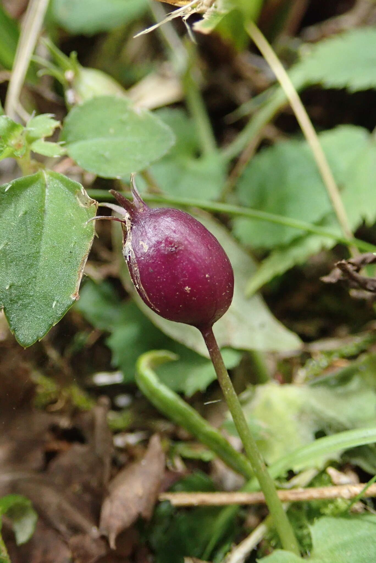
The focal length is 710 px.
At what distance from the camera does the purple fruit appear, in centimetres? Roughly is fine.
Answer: 5 cm
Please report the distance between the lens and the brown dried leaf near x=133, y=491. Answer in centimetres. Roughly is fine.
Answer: 7 cm
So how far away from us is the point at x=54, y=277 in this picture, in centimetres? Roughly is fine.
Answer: 6 cm
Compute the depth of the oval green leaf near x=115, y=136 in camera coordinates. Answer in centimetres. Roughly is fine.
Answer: 7 cm
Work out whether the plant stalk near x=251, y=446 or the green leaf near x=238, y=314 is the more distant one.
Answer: the green leaf
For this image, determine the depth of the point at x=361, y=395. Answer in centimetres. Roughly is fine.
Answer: 7 cm
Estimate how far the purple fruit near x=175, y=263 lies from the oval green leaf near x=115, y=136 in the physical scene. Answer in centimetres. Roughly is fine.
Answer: 2 cm
